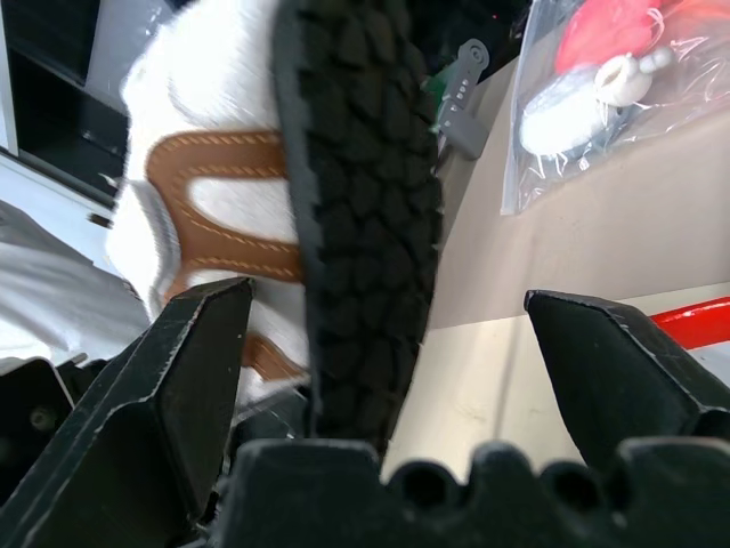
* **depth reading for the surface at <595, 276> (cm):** 30.0
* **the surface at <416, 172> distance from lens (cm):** 10.9
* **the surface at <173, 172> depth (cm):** 10.6
